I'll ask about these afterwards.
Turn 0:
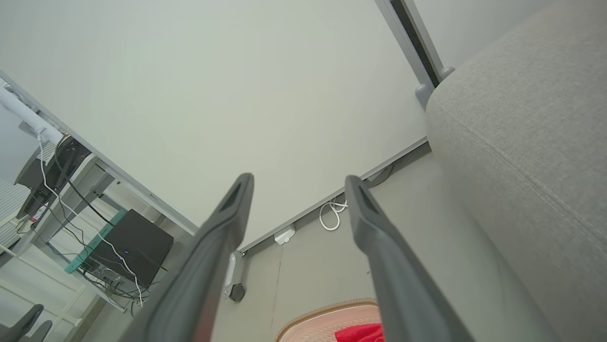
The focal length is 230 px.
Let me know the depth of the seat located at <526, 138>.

8.9 inches

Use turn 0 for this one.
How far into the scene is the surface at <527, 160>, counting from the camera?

8.6 inches

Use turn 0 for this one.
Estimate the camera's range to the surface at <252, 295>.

35.3 inches

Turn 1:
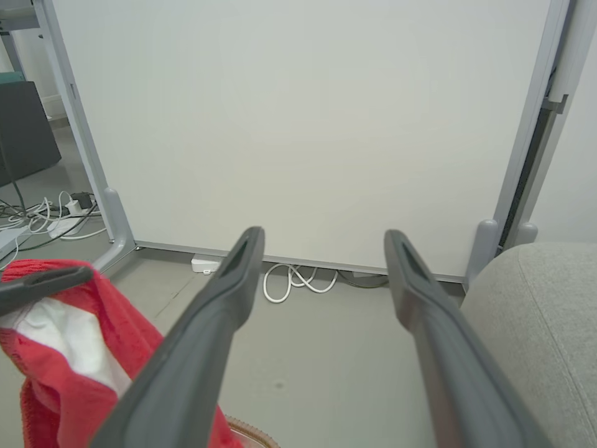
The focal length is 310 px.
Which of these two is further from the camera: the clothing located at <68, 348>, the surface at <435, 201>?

The surface at <435, 201>

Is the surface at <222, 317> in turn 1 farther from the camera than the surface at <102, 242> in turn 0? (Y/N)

N

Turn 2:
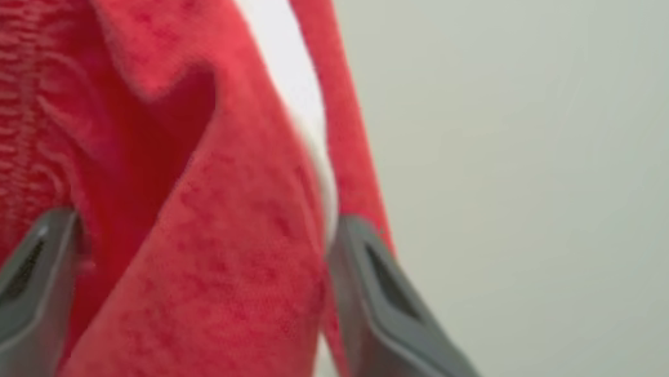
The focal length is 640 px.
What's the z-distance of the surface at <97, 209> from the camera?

4.0 inches

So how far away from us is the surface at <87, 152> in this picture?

3.8 inches

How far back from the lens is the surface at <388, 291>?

3.6 inches

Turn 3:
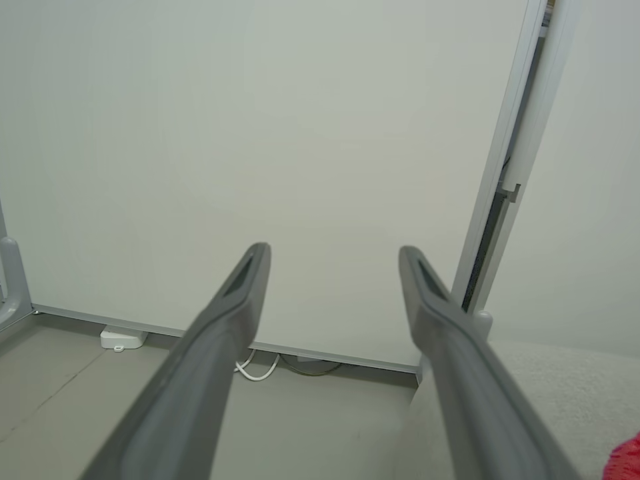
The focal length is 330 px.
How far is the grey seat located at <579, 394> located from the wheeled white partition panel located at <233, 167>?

23.0 inches

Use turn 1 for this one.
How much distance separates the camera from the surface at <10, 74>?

65.6 inches

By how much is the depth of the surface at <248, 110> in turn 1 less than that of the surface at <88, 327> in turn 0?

56.7 inches

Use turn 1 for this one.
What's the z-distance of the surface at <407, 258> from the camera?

3.5 inches

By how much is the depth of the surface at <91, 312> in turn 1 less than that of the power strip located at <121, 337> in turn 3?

23.1 inches

